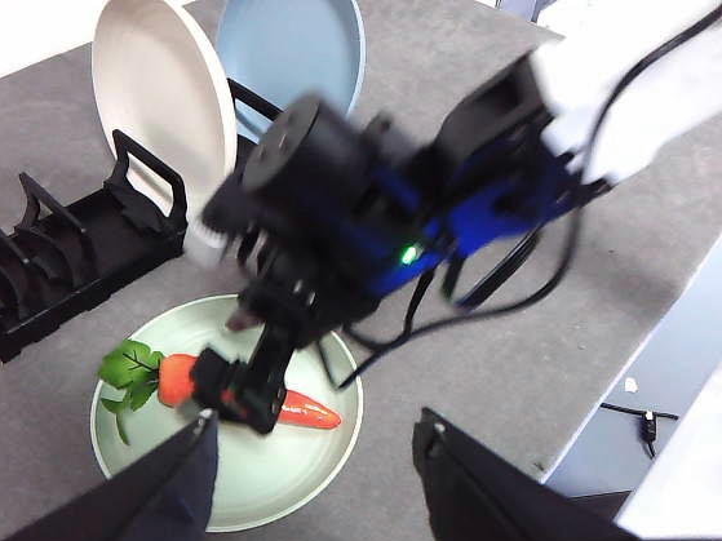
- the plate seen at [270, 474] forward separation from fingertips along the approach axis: 242 millimeters
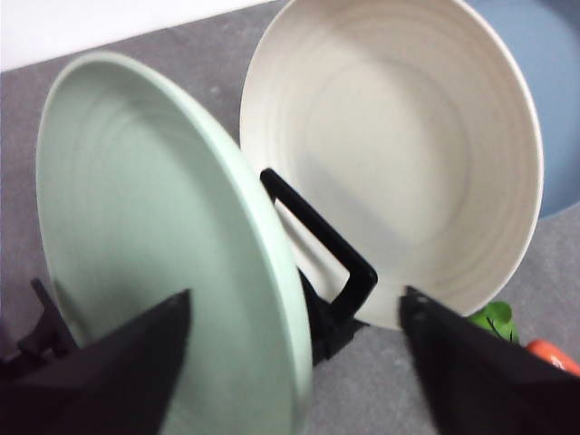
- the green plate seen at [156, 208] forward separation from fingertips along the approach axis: 69 millimeters
